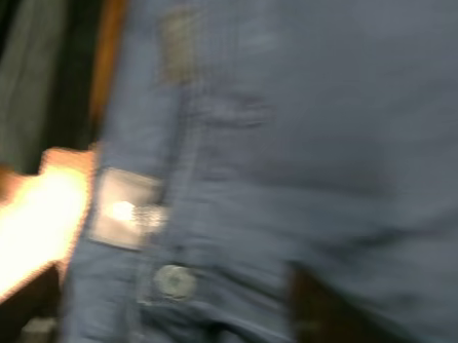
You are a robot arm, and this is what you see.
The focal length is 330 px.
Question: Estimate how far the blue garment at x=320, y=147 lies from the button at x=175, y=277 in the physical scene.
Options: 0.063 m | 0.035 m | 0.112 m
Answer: 0.112 m

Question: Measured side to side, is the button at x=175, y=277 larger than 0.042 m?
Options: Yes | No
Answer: No

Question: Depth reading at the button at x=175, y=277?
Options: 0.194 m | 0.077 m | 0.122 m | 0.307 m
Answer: 0.194 m

